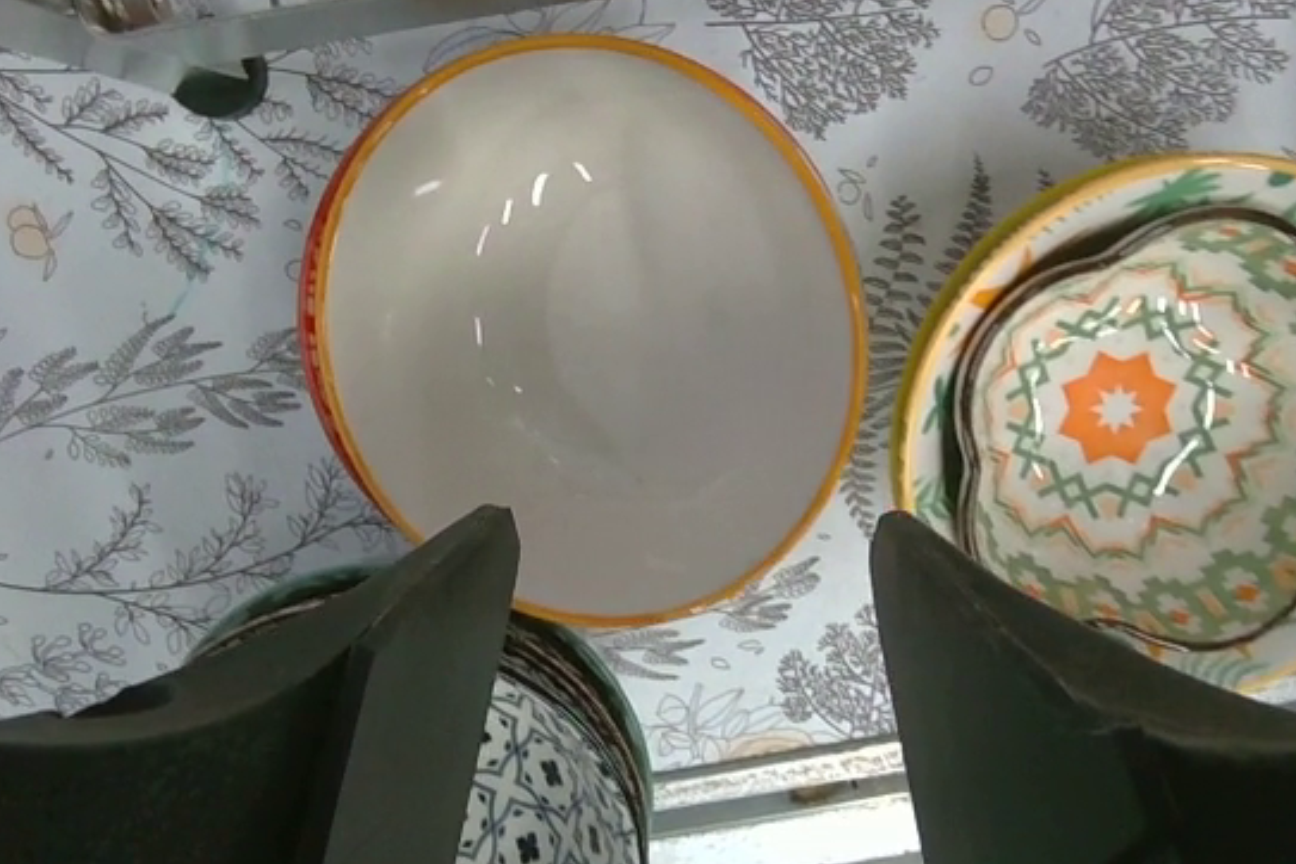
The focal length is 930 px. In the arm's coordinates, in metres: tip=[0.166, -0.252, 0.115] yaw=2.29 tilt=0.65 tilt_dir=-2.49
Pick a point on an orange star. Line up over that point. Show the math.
Orange star: pixel (1118, 402)
Where the gripper would land: (675, 404)
Gap right in the image ≈ 0.108 m
Gap up in the image ≈ 0.001 m
Image right, in the arm's axes = (cos(yaw), sin(yaw)) = (cos(2.29), sin(2.29)) = (-0.659, 0.752)
Image up, in the arm's axes = (-sin(yaw), cos(yaw)) = (-0.752, -0.659)
Move = gap right × image right + gap up × image up = 0.108 × (-0.659, 0.752) + 0.001 × (-0.752, -0.659) = (-0.072, 0.081) m
New position = tip + move = (0.166, -0.252) + (-0.072, 0.081) = (0.094, -0.171) m
Distance to move = √((-0.072)² + 0.081²) = 0.108 m
Lined up before moving (within 0.02 m)? 0.108 ≥ 0.02, so no
